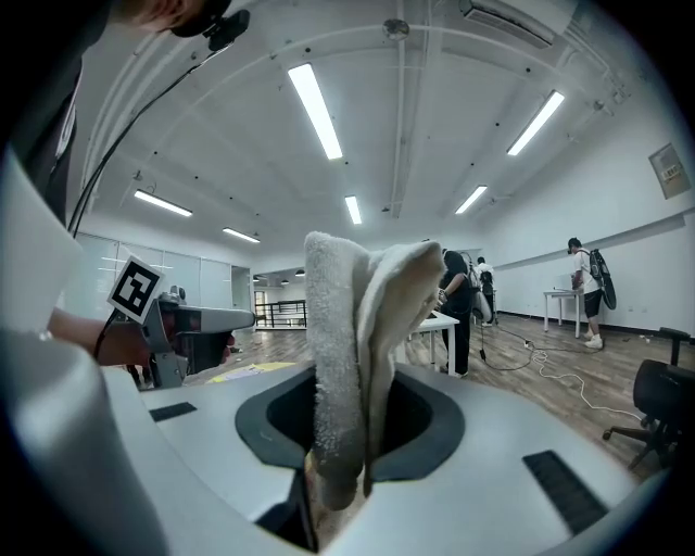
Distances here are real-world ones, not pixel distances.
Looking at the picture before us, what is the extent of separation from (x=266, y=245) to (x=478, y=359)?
6.576 meters

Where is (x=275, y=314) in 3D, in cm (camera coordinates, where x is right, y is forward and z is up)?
(-261.6, 544.3, -127.1)

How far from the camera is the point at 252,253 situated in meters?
5.666

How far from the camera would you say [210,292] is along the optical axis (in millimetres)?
3829

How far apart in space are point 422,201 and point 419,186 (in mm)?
713

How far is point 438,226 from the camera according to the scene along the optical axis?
471.5 cm

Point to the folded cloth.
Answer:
(353, 327)

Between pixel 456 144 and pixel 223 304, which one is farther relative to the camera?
pixel 223 304

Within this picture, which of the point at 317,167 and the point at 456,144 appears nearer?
the point at 456,144

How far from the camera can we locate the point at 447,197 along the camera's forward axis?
12.211ft

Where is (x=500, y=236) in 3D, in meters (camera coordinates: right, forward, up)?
(4.240, 3.565, 1.193)

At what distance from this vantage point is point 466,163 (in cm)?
247.7

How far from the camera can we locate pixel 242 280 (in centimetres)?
537.6

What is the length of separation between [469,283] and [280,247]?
18.179 ft

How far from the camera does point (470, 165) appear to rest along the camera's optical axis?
2.512 meters

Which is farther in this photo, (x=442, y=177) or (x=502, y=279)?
(x=502, y=279)

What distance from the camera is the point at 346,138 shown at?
2.260m

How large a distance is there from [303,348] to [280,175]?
379.0 cm
